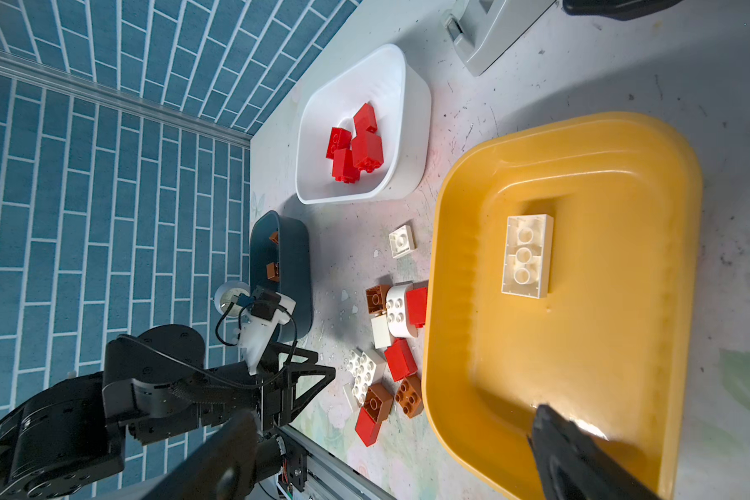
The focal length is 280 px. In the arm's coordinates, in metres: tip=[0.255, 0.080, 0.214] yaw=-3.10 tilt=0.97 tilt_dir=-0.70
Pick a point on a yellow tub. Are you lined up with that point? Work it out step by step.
Yellow tub: at (586, 349)
Where the gripper would land if it went straight down: (565, 349)
Error right in the image ≈ 0.015 m
Error up in the image ≈ 0.001 m
Image right, in the arm's axes = (cos(yaw), sin(yaw)) = (cos(-3.10), sin(-3.10)) = (-0.999, -0.042)
Image up, in the arm's axes = (-sin(yaw), cos(yaw)) = (0.042, -0.999)
Move = error right × image right + error up × image up = 0.015 × (-0.999, -0.042) + 0.001 × (0.042, -0.999) = (-0.015, -0.002) m
New position = tip + move = (0.255, 0.080) + (-0.015, -0.002) = (0.240, 0.078) m
Distance to move = √((-0.015)² + (-0.002)²) = 0.015 m
Lined up (within 0.02 m)? 0.015 < 0.02, so yes
